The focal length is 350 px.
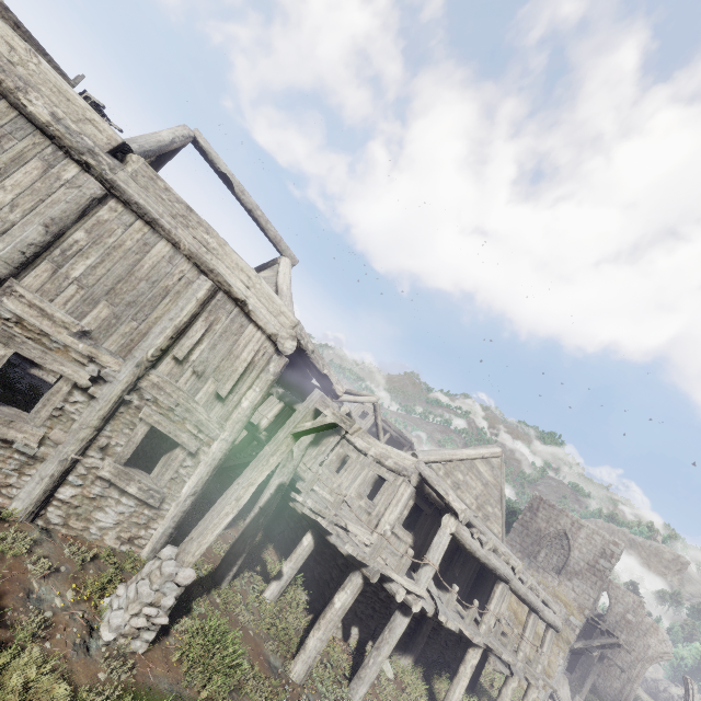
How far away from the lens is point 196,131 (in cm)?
1073

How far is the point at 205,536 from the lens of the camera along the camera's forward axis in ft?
19.0

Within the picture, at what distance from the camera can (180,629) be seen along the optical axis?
6273 mm

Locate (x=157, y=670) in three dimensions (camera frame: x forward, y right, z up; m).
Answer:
(5.35, -2.95, -4.89)

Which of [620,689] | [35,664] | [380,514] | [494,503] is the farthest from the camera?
[620,689]

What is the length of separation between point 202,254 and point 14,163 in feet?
9.36

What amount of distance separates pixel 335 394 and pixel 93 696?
6.73 meters

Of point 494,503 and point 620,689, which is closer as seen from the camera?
point 494,503

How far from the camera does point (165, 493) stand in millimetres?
7273

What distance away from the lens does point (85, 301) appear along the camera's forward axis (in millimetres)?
6043

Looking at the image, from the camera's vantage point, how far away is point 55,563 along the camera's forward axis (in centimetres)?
562

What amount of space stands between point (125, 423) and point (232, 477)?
10.4 metres

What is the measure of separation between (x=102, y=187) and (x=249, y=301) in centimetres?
314

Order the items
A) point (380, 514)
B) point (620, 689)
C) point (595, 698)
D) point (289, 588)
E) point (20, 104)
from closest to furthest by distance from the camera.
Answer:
1. point (20, 104)
2. point (289, 588)
3. point (380, 514)
4. point (595, 698)
5. point (620, 689)

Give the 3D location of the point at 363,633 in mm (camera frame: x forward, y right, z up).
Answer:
(11648, 419, -9410)

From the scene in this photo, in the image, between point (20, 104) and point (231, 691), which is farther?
point (231, 691)

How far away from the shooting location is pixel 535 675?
13539 mm

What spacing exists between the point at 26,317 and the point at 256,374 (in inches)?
160

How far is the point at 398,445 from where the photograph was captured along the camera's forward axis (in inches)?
1517

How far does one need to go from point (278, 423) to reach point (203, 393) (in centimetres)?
1311

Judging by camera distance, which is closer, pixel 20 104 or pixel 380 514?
pixel 20 104

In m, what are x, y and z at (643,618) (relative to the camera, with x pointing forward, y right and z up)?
(37.59, 31.43, -28.72)

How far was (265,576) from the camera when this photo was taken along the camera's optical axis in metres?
10.9
